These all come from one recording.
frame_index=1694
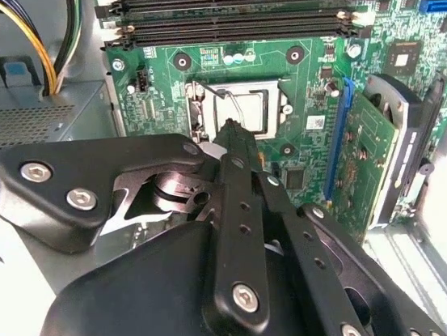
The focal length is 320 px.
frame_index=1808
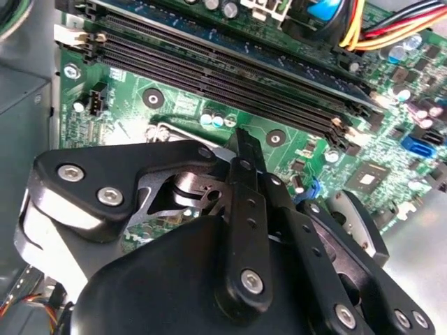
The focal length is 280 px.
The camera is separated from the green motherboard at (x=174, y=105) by 157 millimeters.
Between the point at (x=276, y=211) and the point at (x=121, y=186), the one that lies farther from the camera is the point at (x=276, y=211).
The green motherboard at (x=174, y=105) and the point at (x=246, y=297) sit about 120 millimeters from each other.
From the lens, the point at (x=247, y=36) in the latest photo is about 136 millimeters away.
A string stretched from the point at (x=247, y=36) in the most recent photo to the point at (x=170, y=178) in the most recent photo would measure 79 millimeters.
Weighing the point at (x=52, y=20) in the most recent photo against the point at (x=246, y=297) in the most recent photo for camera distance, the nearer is the point at (x=246, y=297) in the most recent photo.
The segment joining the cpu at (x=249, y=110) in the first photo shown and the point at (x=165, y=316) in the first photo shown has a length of 183 millimeters.
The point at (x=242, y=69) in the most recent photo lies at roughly 141 millimeters from the camera.
